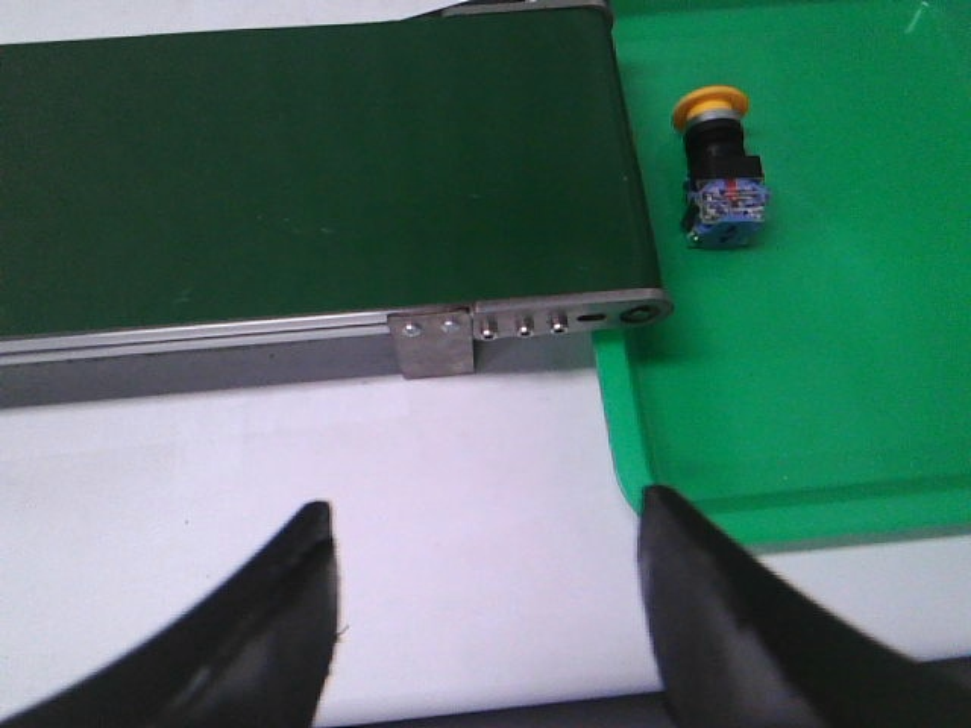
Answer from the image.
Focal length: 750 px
Left or right of the gripper: the green tray near (797, 398)?

Right

